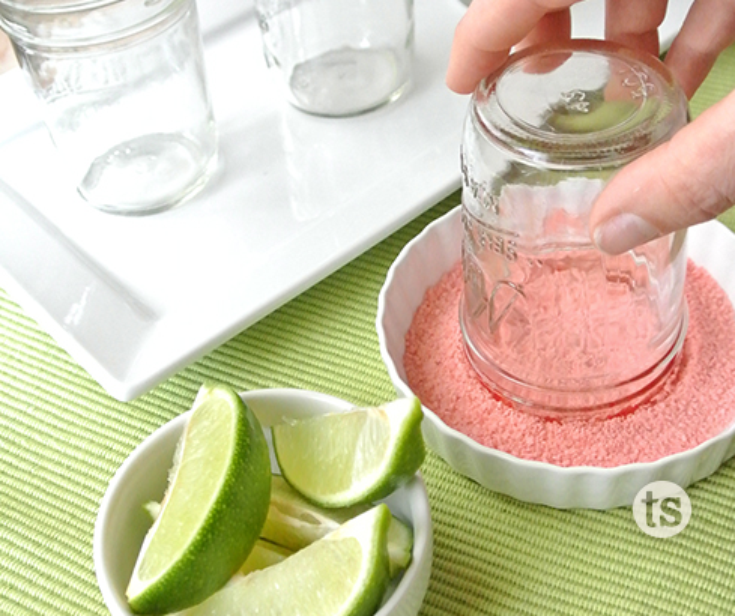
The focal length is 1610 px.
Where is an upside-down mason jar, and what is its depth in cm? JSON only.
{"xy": [544, 239], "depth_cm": 53.3}
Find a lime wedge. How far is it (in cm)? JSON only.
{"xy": [352, 452], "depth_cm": 46.1}
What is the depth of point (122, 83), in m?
0.612
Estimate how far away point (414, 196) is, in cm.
58.5
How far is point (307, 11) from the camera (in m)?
0.652
